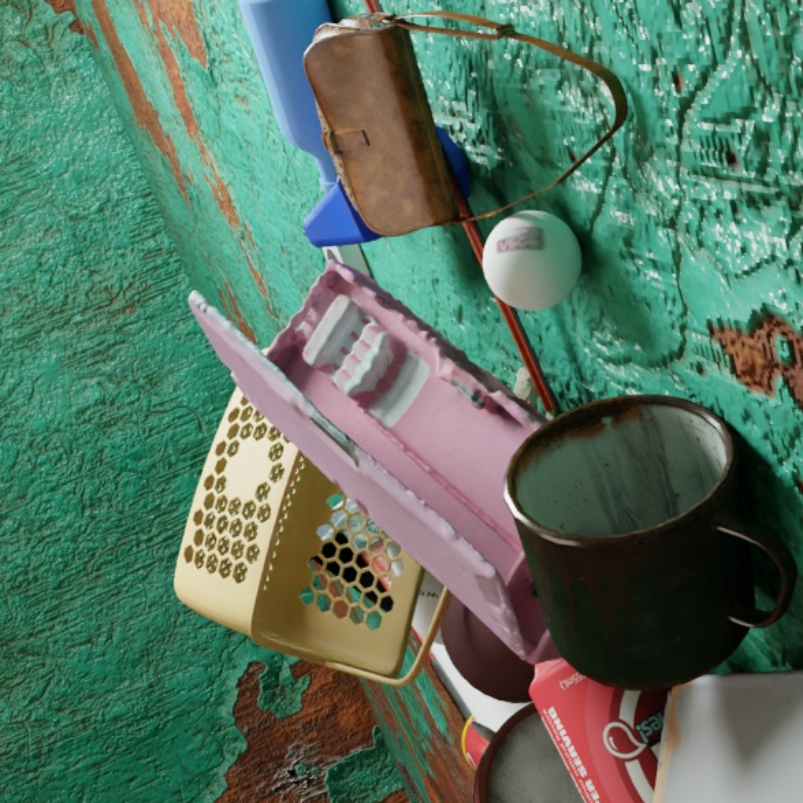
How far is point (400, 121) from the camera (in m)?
0.471
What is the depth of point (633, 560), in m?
0.423
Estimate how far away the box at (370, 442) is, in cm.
58.3
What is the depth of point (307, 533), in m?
0.664
